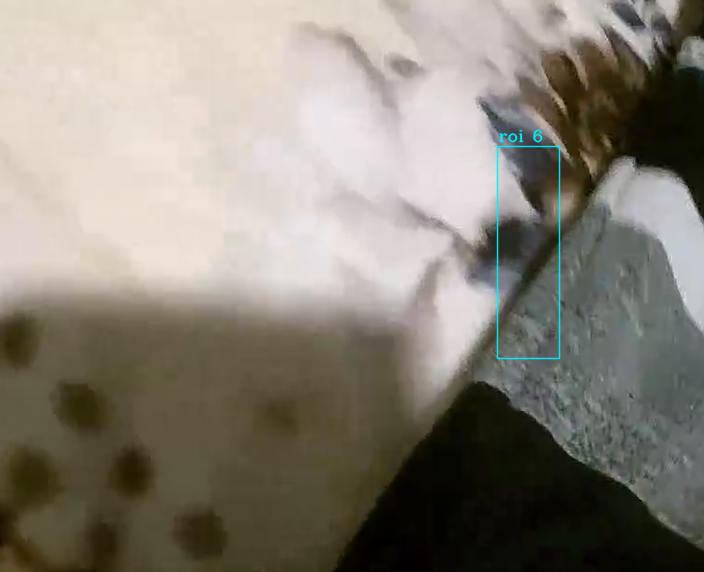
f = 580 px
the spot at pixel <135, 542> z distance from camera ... 100 mm
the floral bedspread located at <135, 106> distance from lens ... 125 mm
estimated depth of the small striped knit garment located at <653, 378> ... 158 mm
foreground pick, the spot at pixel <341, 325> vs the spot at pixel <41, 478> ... the spot at pixel <41, 478>
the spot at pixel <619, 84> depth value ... 212 mm
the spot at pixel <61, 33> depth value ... 123 mm
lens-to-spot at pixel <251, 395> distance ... 119 mm
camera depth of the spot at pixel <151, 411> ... 109 mm
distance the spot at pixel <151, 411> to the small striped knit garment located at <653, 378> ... 144 mm
